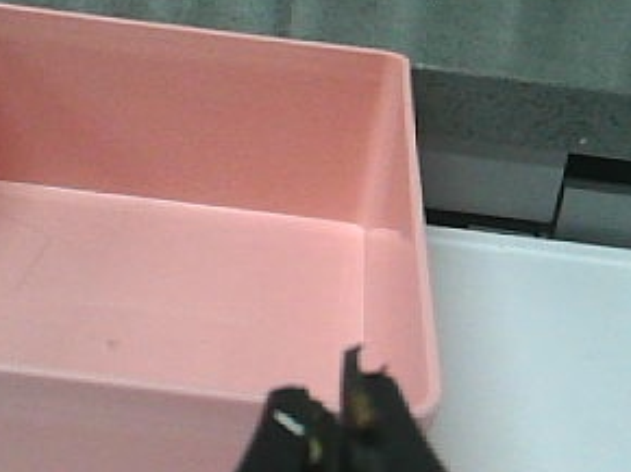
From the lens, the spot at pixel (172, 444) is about 29.0 centimeters away.
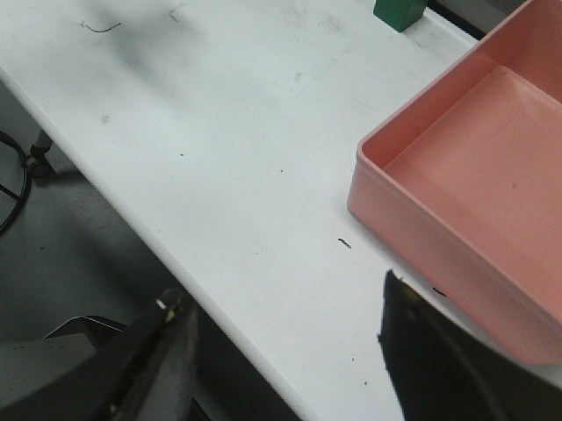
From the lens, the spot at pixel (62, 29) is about 53.0 centimeters away.
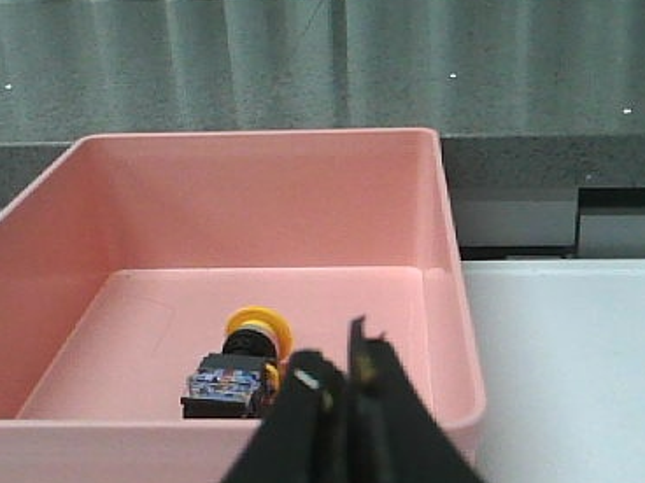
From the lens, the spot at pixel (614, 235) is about 60.8 centimeters away.
